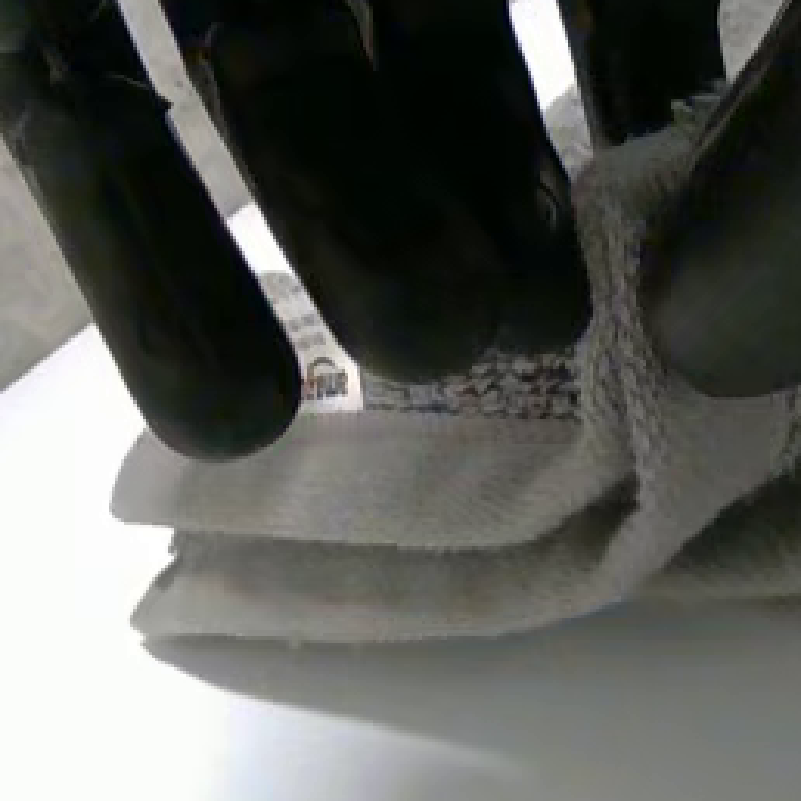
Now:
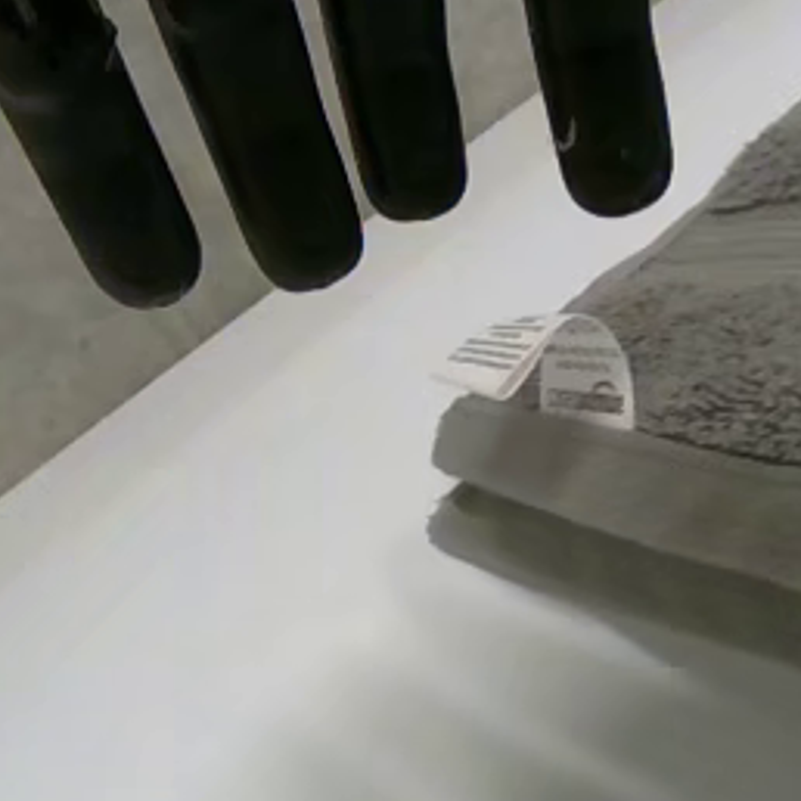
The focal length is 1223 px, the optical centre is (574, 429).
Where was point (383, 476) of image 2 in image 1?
[118, 559]
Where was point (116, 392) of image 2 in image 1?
out of view
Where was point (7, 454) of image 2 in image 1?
out of view
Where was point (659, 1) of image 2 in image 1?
hidden
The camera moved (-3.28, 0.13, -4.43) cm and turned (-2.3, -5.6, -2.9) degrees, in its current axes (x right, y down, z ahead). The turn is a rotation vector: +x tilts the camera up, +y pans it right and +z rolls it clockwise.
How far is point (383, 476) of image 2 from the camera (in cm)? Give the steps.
Match in image 1: (118, 559)
Lens distortion: small
With the camera's turn undone = (118, 559) rotated by (2.3, 5.6, 2.9) degrees = (246, 487)
Disparity in x = 246 - 383 = -137 px
Pixels from centre = 246 - 574 = -328 px
Depth = (focal length * move right - pixels from centre * move ahead) / disparity = (1223 * (-3.28) - (-328) * (-4.43)) / (-137) = (-4011.44 - 1453.04) / (-137) = -5464.48 / (-137) = 39.9 cm
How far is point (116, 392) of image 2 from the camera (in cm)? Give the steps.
Match in image 1: out of view, so can't triangulate
Depth by eye ~ 65.7 cm
